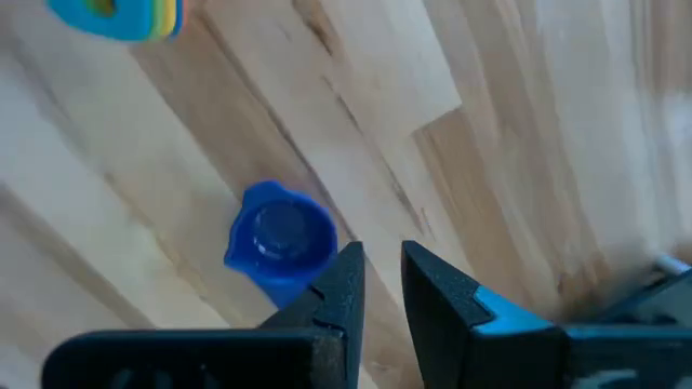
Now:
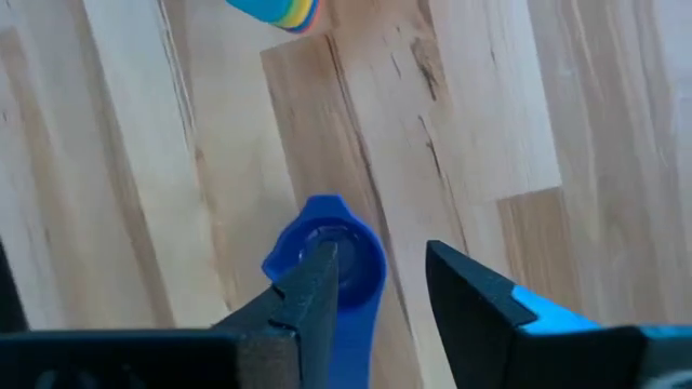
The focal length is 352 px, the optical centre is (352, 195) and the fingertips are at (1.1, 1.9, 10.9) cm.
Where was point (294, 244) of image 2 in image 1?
[246, 232]
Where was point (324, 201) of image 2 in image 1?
[263, 188]
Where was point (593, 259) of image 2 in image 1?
[497, 158]
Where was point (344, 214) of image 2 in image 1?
[286, 195]
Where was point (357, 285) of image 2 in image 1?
[307, 251]
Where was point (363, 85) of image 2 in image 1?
[255, 56]
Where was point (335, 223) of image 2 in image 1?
[278, 203]
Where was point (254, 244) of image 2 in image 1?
[208, 242]
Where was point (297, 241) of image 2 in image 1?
[248, 229]
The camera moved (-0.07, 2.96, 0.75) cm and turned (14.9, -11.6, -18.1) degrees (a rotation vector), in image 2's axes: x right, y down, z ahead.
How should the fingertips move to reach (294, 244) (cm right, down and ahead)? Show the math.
Match in image 1: (246, 232)
Lens distortion: small
Corrected for the turn = (246, 232) rotated by (-14.9, 11.6, 18.1) degrees = (295, 299)
Shift in y = 299 - 244 = 55 px
Pixels from centre = 299 - 195 = 104 px
Depth = (focal length · move down - pixels from centre · move ahead) / shift = (352 · 2.96 - 104 · 0.75) / 55 = (1041.92 - 78) / 55 = 963.92 / 55 = 17.5 cm
Right of the camera = (x - centre x) · depth / focal length = (294 - 352) · 17.5 / 352 = -2.9 cm
Down from the camera = (y - centre y) · depth / focal length = (244 - 195) · 17.5 / 352 = 2.4 cm
Offset = (right, down, depth) - fingertips = (-2.9, 2.4, 17.5) - (1.1, 1.9, 10.9) = (-4.0, 0.5, 6.6) cm
Would the fingertips close on that exact spot? no
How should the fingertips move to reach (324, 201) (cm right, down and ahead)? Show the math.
Match in image 1: (263, 188)
Lens distortion: small
Corrected for the turn = (263, 188) rotated by (-14.9, 11.6, 18.1) degrees = (326, 262)
Shift in y = 262 - 201 = 61 px
Pixels from centre = 262 - 195 = 67 px
Depth = (focal length · move down - pixels from centre · move ahead) / shift = (352 · 2.96 - 67 · 0.75) / 61 = (1041.92 - 50.25) / 61 = 991.67 / 61 = 16.3 cm
Right of the camera = (x - centre x) · depth / focal length = (324 - 352) · 16.3 / 352 = -1.3 cm
Down from the camera = (y - centre y) · depth / focal length = (201 - 195) · 16.3 / 352 = 0.3 cm
Offset = (right, down, depth) - fingertips = (-1.3, 0.3, 16.3) - (1.1, 1.9, 10.9) = (-2.4, -1.6, 5.4) cm
Would the fingertips close on that exact spot? no
